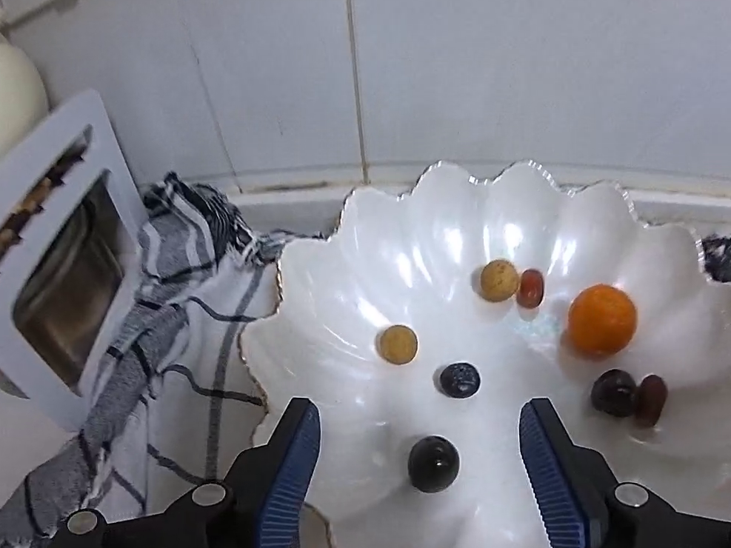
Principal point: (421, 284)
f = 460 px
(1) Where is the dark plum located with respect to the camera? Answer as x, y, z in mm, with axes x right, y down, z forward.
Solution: (7, 84, 212)
